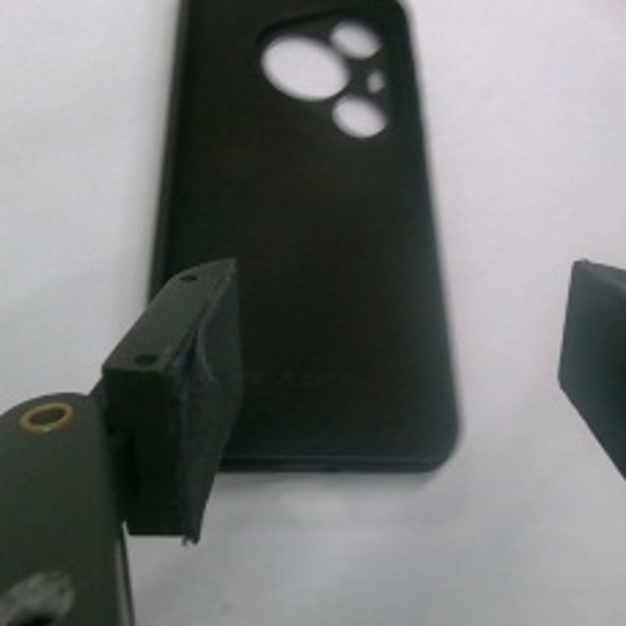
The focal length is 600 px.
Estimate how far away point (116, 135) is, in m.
0.167
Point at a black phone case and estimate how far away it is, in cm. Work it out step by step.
Pixel: (292, 196)
Edges: (157, 236), (429, 204)
Size in the image = √((429 - 157)² + (236 - 204)²) = 274 px
Physical size ≈ 8.3 cm
Depth = focal length · physical size / size in the image = 600 · 8.3 / 274 = 18.2 cm
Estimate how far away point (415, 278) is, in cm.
17.3
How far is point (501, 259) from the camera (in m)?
0.188
